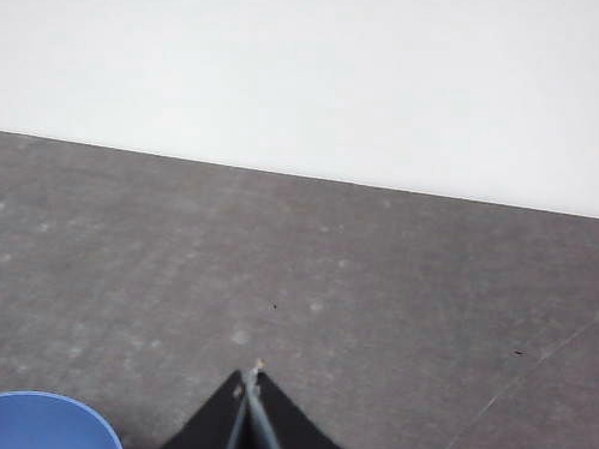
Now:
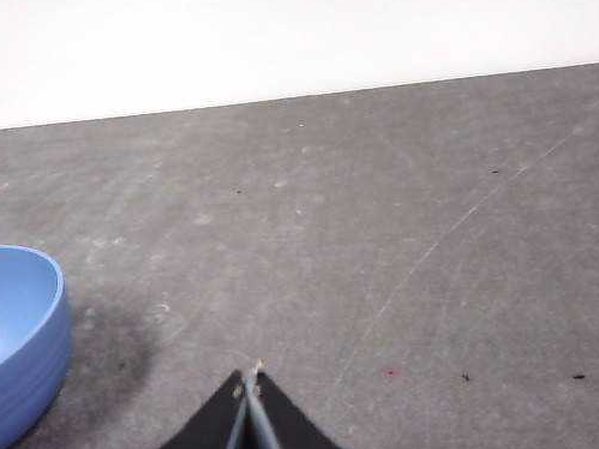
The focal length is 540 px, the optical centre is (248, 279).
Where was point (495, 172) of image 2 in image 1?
[518, 353]
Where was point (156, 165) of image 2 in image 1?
[196, 242]
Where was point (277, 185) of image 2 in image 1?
[314, 308]
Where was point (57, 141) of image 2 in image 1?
[97, 174]
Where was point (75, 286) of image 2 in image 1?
[112, 398]
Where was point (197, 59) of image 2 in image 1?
[251, 123]
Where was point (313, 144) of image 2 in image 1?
[351, 258]
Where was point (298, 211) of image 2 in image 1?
[331, 353]
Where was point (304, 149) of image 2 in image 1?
[341, 263]
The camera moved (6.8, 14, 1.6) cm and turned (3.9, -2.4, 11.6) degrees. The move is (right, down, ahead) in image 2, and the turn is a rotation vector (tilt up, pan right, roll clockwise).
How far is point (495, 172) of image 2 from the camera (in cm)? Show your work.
Match in image 1: (518, 353)
Lens distortion: small
Without the rotation = (518, 353) rotated by (-3.9, 2.4, -11.6) degrees = (563, 333)
Parallax in y = 333 - 172 = 161 px
Pixels from centre = 333 - 279 = 54 px
Depth = (focal length × move down - pixels from centre × move ahead) / parallax = (540 × 14 - 54 × 1.6) / 161 = (7560 - 86.4) / 161 = 7473.6 / 161 = 46.4 cm
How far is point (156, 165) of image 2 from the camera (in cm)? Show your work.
Match in image 1: (196, 242)
Lens distortion: small
Without the rotation = (196, 242) rotated by (-3.9, 2.4, -11.6) degrees = (216, 288)
Parallax in y = 288 - 165 = 123 px
Pixels from centre = 288 - 279 = 9 px
Depth = (focal length × move down - pixels from centre × move ahead) / parallax = (540 × 14 - 9 × 1.6) / 123 = (7560 - 14.4) / 123 = 7545.6 / 123 = 61.3 cm
